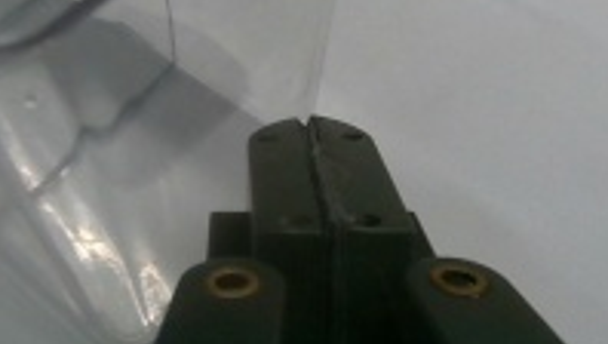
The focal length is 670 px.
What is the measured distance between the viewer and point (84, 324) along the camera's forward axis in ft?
0.37

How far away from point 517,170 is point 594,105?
29 mm

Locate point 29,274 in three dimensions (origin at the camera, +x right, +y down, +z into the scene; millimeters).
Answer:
(-55, 20, 129)

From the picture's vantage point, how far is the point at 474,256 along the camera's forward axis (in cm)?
14.1

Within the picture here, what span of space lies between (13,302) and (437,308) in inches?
3.61

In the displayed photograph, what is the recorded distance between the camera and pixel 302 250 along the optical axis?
0.08 metres

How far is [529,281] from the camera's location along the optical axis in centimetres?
13.9

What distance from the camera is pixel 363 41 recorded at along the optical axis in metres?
0.17

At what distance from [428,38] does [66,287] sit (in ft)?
0.35

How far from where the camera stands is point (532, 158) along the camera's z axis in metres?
0.15

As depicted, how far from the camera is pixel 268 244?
7.7 centimetres

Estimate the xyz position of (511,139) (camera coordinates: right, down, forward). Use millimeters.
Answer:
(47, -8, 157)

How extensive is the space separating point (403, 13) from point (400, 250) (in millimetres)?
109

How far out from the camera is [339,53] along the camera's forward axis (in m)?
0.17

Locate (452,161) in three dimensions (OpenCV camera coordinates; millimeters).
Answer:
(33, -3, 152)

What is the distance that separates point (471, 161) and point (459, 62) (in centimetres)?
2.8

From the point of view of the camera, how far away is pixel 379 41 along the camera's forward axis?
168 millimetres
